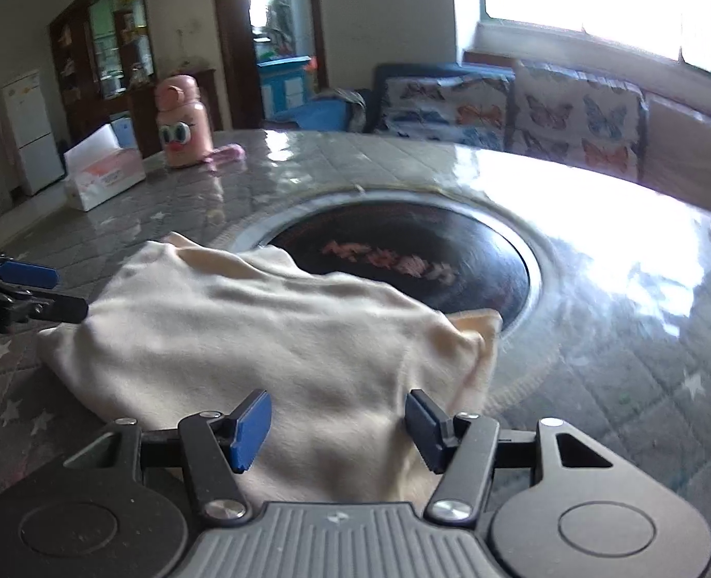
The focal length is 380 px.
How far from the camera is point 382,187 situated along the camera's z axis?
0.433 m

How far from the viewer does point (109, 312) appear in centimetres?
22.5

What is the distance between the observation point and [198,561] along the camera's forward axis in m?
0.040

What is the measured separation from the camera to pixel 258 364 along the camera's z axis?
188 millimetres

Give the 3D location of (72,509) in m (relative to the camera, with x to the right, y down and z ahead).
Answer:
(-0.048, 0.037, 0.044)

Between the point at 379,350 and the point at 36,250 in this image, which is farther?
the point at 36,250

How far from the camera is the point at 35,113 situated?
9.145ft

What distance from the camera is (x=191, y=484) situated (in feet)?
0.202

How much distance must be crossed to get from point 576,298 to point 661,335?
3.00 inches

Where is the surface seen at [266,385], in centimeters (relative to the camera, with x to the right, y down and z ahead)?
(-4.3, 4.6, 17.8)

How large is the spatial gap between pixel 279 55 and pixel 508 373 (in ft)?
13.640

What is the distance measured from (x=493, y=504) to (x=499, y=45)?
2.587 metres

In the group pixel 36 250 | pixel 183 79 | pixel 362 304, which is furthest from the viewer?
pixel 183 79

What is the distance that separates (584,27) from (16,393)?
2905mm

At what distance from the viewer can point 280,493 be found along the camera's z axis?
13.9cm

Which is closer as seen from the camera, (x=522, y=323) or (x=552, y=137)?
(x=522, y=323)

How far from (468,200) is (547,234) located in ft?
0.324

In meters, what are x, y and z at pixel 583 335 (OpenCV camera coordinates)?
(0.153, 0.029, 0.225)

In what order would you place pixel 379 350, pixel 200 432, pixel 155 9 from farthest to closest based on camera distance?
pixel 155 9 > pixel 379 350 > pixel 200 432

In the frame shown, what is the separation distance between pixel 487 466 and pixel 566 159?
1705 mm

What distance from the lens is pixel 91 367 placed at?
0.188 meters

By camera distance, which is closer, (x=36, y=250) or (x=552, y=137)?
(x=36, y=250)

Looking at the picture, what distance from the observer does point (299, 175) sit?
0.477 m
